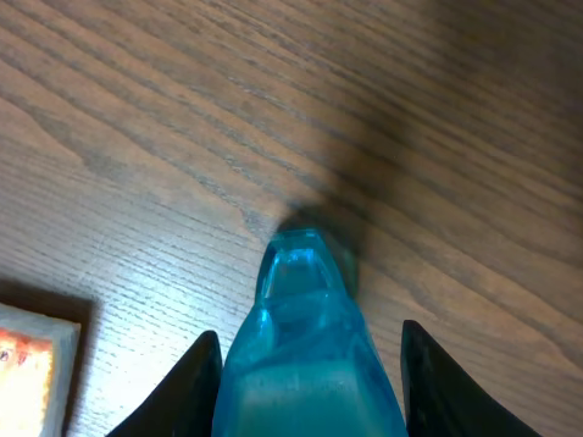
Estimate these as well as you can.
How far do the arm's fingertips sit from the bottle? About 0.4 inches.
